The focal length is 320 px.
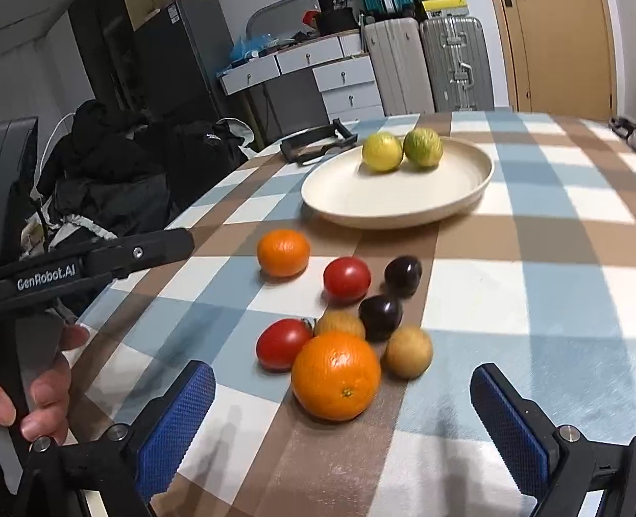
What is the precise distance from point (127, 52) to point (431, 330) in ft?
10.131

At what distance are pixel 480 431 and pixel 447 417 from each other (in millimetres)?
18

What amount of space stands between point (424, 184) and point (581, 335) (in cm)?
21.9

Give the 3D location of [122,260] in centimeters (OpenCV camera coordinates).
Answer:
(-9.4, -0.1, 12.9)

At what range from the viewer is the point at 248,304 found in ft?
0.791

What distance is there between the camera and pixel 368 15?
4.525 feet

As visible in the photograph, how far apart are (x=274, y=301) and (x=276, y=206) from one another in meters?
0.172

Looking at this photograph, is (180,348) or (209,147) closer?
(180,348)

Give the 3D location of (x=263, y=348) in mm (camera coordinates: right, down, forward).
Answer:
(-32, 50, 171)

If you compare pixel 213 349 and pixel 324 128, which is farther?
pixel 324 128

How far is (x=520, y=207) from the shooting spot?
0.235 metres

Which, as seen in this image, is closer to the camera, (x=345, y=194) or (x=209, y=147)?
(x=345, y=194)

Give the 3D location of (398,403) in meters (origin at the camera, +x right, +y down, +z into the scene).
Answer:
(0.040, 0.072, 0.141)

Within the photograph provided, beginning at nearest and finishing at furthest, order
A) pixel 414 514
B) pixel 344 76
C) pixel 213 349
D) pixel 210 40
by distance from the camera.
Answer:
pixel 414 514 < pixel 213 349 < pixel 344 76 < pixel 210 40

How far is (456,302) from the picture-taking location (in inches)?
7.09

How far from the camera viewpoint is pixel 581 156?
284 millimetres

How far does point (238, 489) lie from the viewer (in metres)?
0.124

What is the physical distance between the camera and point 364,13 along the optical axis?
4.551ft

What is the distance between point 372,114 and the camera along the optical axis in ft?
5.651

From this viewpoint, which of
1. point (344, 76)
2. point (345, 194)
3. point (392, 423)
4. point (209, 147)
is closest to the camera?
point (392, 423)

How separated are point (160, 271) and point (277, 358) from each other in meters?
0.250

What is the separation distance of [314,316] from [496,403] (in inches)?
5.54

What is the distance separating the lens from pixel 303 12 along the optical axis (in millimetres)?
1717
